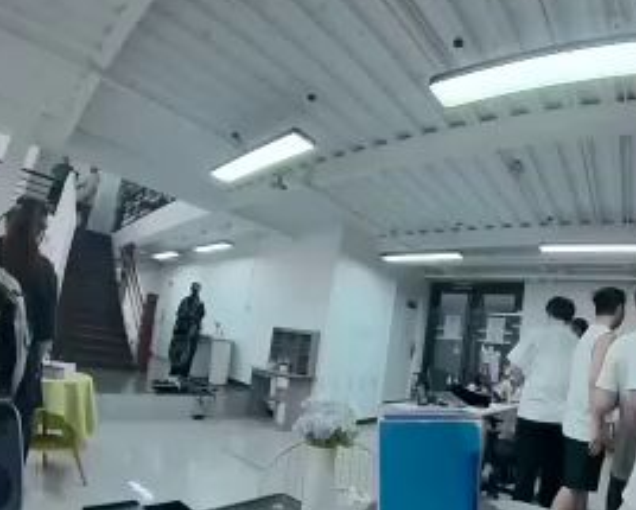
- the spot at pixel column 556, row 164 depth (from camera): 98.9in
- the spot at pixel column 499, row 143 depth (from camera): 88.6in
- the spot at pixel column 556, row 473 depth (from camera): 63.8in
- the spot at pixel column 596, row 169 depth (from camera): 93.3in
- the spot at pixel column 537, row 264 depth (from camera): 156.9in
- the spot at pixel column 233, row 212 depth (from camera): 188.7in
